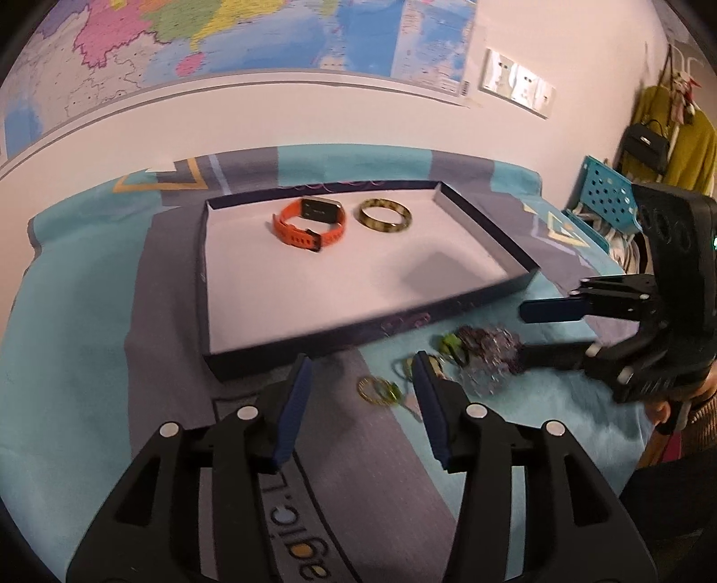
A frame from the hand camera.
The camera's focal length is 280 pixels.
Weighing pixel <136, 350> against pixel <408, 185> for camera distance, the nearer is pixel <136, 350>.
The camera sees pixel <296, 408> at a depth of 0.090m.
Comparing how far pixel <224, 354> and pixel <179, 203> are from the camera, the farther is pixel <179, 203>.
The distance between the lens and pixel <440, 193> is 0.349m.
